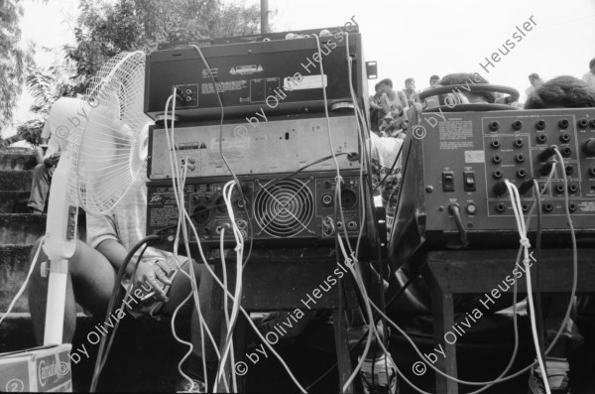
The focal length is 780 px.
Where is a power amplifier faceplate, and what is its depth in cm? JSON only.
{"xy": [264, 208], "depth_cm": 155.8}
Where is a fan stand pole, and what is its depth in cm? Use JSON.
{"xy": [58, 250], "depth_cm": 163.5}
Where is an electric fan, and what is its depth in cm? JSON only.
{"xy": [93, 168], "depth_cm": 166.4}
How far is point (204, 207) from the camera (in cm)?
156.7
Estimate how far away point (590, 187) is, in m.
1.46
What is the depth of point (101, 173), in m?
1.68
